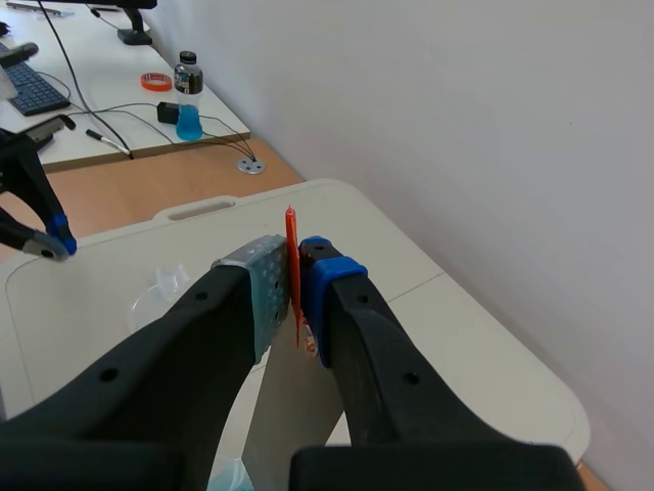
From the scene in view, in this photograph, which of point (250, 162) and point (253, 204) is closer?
point (253, 204)

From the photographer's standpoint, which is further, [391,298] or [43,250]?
[391,298]

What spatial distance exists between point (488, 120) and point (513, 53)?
0.101 metres

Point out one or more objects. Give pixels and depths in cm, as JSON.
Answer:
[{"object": "thin orange handle", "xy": [293, 275], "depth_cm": 12.5}]

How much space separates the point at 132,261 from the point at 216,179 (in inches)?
20.78

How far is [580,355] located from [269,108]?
0.914 meters

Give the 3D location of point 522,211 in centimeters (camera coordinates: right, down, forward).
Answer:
(30.6, -5.2, 64.3)

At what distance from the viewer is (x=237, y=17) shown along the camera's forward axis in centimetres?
106.3

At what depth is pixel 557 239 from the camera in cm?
61.4

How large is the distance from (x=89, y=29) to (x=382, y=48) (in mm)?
1241

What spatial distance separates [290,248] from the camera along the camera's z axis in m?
0.124

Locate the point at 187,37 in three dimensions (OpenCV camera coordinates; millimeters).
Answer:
(-483, -684, 1316)

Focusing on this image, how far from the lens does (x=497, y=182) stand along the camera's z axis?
660mm

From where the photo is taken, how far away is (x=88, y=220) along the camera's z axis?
2.680 feet

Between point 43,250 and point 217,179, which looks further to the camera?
point 217,179

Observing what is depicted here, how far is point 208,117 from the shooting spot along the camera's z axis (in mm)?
1178

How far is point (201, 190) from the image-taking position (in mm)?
960

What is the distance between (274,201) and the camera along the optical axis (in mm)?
655
